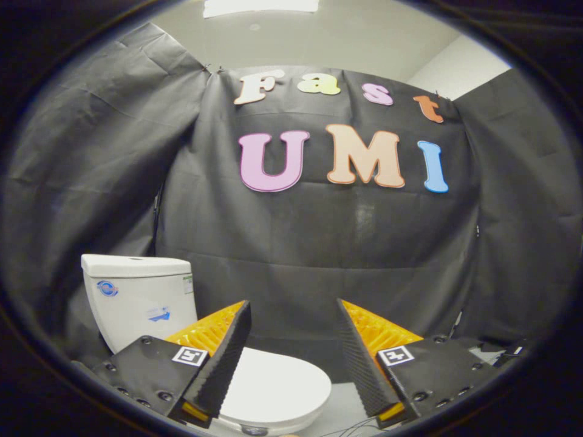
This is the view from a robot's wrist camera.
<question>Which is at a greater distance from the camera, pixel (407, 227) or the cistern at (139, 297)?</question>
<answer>That's pixel (407, 227).</answer>
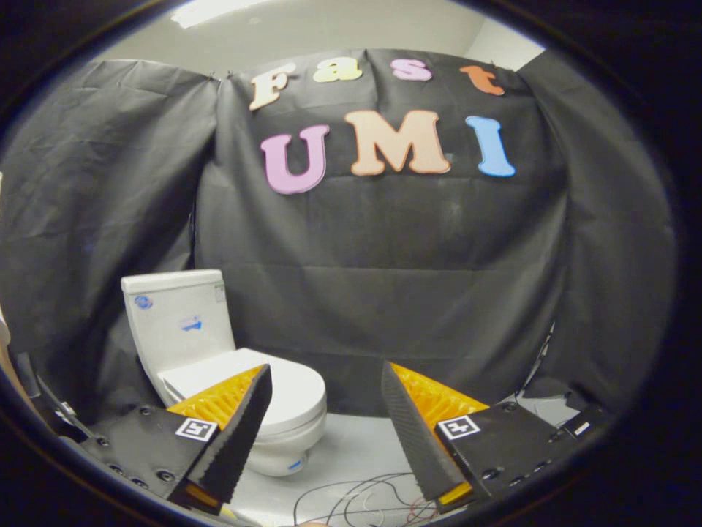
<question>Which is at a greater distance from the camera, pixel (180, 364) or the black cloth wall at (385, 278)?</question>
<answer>That's the black cloth wall at (385, 278).</answer>
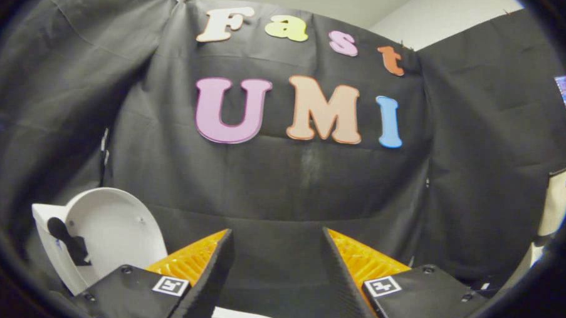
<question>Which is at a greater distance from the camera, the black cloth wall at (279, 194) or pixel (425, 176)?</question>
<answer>That's pixel (425, 176).</answer>
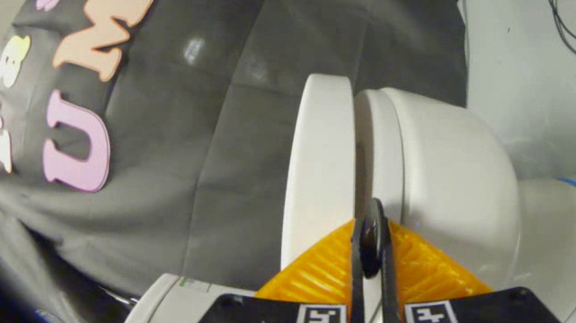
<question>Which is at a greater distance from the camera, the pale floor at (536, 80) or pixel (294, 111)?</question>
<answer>That's pixel (294, 111).</answer>
